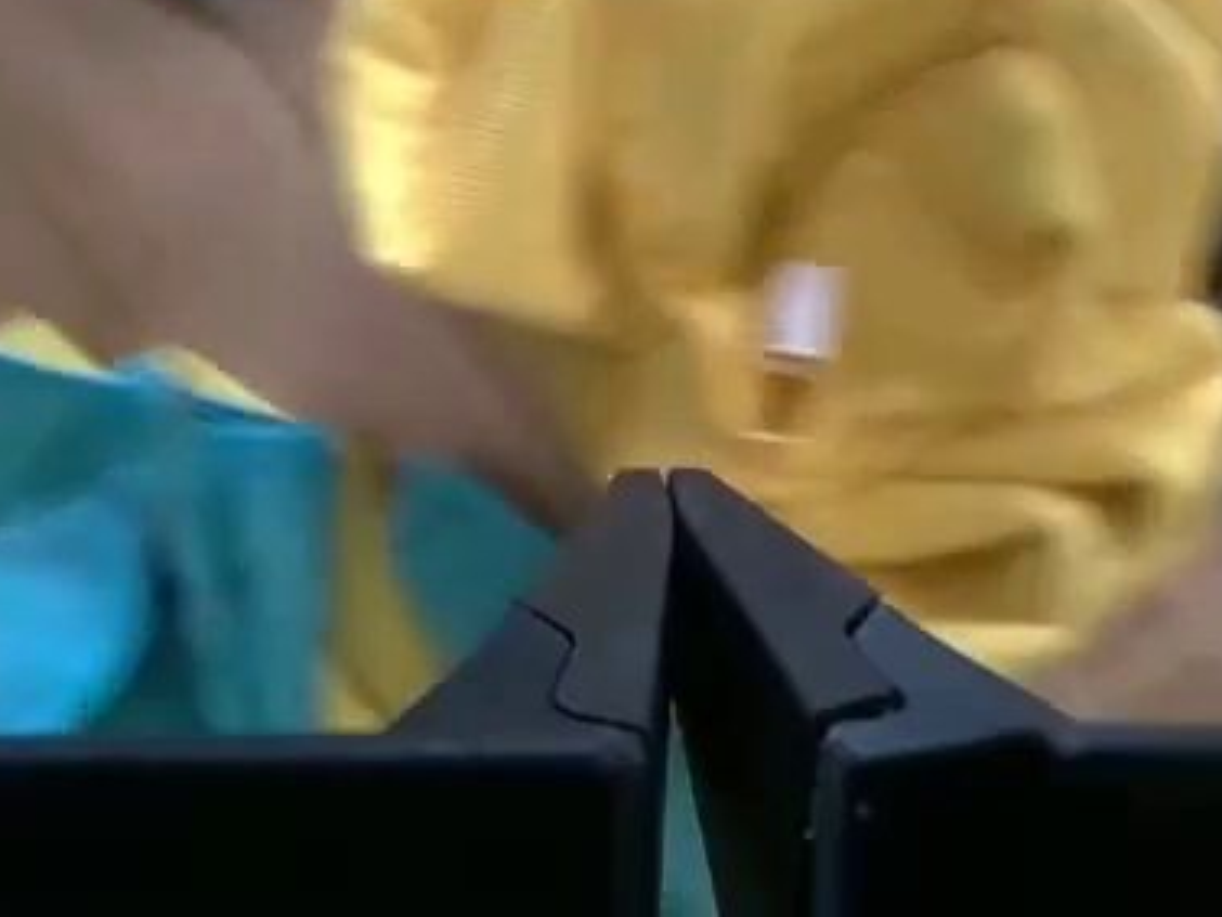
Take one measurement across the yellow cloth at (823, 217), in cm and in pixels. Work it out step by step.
Real size ≈ 16.9 cm
Edge pixels: (355, 217), (1217, 217)
Size in the image = 1217 - 355 = 862 px
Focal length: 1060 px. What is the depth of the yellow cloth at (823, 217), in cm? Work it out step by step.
Depth = focal length · real size / size in the image = 1060 · 16.9 / 862 = 20.8 cm
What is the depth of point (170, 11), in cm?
32.2
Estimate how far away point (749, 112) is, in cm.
20.0
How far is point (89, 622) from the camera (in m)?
0.253
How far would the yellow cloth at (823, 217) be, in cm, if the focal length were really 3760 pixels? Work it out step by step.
Depth = focal length · real size / size in the image = 3760 · 16.9 / 862 = 73.7 cm
